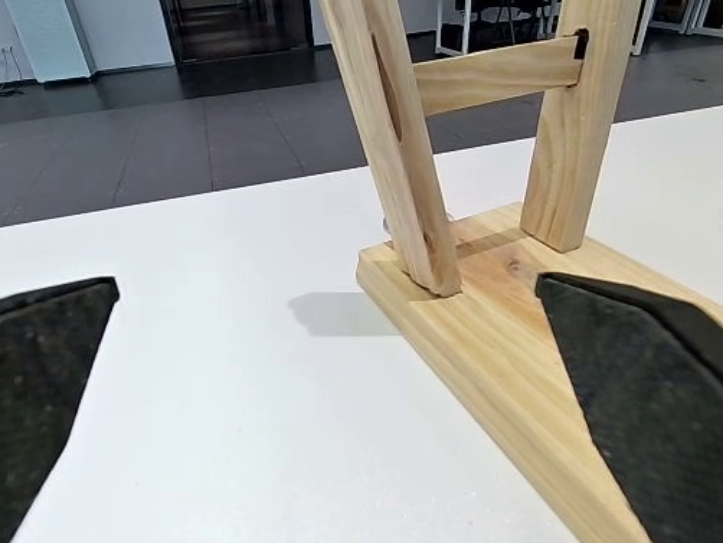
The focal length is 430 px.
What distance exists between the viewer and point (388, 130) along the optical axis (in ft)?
0.734

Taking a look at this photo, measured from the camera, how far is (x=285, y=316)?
30.0cm

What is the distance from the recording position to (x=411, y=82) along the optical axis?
0.705 feet

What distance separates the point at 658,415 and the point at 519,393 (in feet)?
0.493

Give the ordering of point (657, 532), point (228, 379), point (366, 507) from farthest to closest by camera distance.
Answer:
point (228, 379), point (366, 507), point (657, 532)

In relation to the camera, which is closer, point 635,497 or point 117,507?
point 635,497

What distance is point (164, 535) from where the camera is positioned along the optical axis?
0.178 meters

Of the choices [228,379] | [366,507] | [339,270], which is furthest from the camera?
[339,270]

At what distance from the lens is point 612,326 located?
7.2cm

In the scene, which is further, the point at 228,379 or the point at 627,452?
the point at 228,379

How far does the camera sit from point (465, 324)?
0.824 ft

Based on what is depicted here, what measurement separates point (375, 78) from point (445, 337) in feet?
0.460

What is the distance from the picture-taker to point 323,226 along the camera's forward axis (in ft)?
1.322

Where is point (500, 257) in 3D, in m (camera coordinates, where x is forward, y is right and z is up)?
(0.309, 0.098, 0.010)

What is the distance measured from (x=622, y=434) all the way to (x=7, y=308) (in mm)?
98

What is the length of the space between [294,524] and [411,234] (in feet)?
0.523

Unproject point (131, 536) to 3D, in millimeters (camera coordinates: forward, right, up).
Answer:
(178, -95, -110)

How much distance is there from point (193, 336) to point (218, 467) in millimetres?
106

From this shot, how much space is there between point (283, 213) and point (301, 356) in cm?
20.3

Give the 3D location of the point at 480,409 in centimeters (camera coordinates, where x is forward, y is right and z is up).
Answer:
(21.5, 5.9, -6.9)

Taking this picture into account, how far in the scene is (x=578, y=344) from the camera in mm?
82

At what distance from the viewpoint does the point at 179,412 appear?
0.759 feet

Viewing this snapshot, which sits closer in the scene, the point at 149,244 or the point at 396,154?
the point at 396,154
